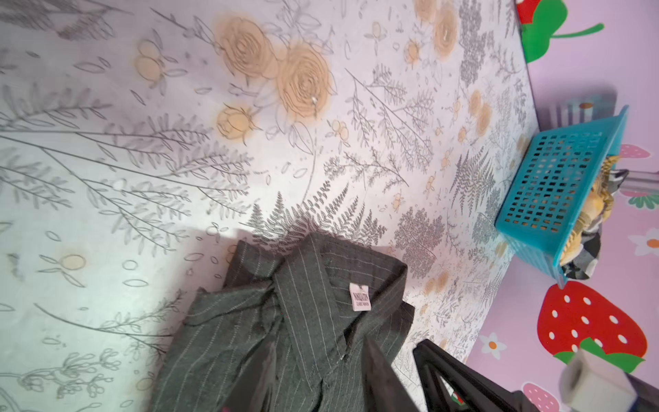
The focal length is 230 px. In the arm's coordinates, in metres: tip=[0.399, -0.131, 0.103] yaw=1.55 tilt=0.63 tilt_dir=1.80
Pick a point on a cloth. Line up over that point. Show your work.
Cloth: at (285, 298)
Going straight down, the gripper lands at: (250, 267)
Offset right in the image: about 0.019 m
Offset up in the image: about -0.025 m
Image right, in the arm's axes = (cos(yaw), sin(yaw)) = (cos(1.55), sin(1.55)) = (0.021, 1.000)
Image up, in the arm's axes = (-sin(yaw), cos(yaw)) = (-1.000, 0.021)
Move = offset right * image right + offset up * image up = 0.019 * (0.021, 1.000) + (-0.025) * (-1.000, 0.021) = (0.025, 0.018) m
Target = tip + move = (0.399, -0.131) + (0.025, 0.018) = (0.424, -0.113) m
Distance to move = sqrt(0.025^2 + 0.018^2) = 0.031 m
Already lined up (within 0.02 m)? 0.031 >= 0.02, so no
